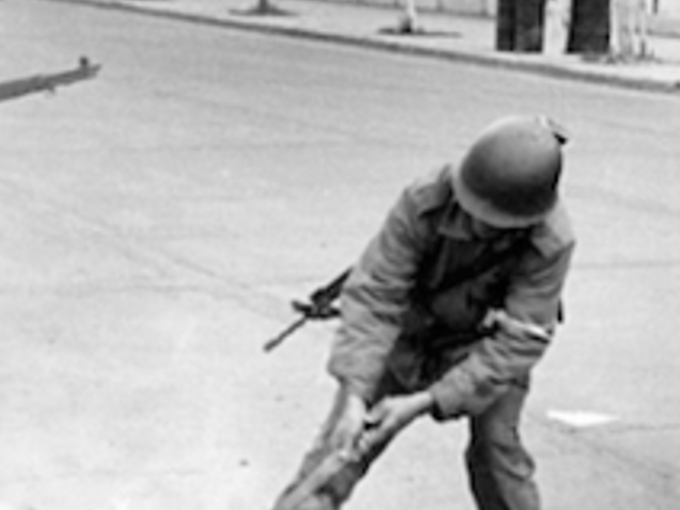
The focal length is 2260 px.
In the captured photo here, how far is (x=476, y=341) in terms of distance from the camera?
563 cm

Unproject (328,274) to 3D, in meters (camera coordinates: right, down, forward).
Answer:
(-0.06, 0.10, 12.07)

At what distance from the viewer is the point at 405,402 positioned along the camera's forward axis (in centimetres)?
535

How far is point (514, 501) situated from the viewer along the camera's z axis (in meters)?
5.72

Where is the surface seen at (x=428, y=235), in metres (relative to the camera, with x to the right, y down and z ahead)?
(0.21, -0.05, 5.52)

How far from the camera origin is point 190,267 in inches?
481

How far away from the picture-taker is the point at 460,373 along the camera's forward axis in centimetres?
545

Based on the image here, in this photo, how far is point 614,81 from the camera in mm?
27294

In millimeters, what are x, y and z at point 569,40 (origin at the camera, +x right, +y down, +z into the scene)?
(3141, -2944, 31053)

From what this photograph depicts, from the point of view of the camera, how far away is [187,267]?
40.1 feet

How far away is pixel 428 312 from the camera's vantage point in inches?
222

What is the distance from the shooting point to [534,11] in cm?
3160
